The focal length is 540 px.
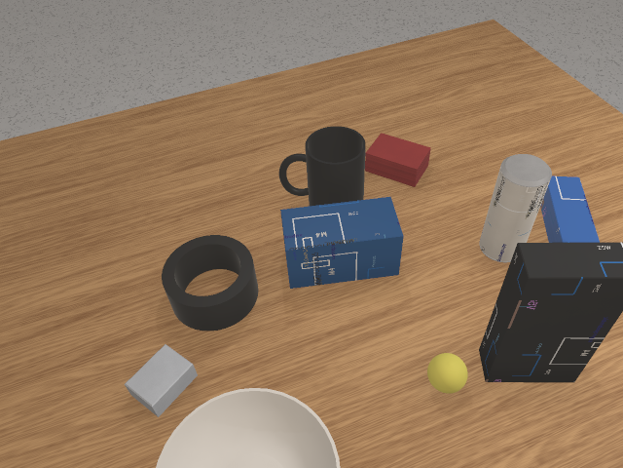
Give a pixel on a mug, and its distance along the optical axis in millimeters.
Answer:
(328, 175), 658 millimeters

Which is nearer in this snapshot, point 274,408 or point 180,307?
point 274,408

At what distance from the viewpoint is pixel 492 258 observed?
66.0cm

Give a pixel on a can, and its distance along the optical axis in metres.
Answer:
[514,205], 0.587 metres

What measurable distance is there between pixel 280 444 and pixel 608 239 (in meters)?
0.479

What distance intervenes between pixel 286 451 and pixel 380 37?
6.764 feet

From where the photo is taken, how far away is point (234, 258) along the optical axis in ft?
2.117

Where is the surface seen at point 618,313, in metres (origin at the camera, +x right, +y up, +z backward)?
(0.262, -0.068, -0.458)

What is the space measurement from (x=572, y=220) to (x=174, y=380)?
0.498m

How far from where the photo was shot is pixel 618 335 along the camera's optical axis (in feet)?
1.925

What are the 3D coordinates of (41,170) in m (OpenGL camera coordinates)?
(-0.414, 0.098, -0.822)

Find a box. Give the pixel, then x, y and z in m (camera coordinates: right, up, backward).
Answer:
(342, 242), at (0.034, -0.009, -0.600)

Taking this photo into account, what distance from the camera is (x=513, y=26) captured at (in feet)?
7.469

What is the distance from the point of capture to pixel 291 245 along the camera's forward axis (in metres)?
0.600

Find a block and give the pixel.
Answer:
(397, 159)

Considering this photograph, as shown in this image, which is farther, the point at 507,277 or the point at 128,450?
the point at 128,450

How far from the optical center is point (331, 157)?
72.9 cm

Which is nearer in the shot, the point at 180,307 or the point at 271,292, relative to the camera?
the point at 180,307

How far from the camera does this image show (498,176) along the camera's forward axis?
23.28 inches

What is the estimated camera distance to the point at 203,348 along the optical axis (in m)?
0.599

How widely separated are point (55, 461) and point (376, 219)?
414 millimetres
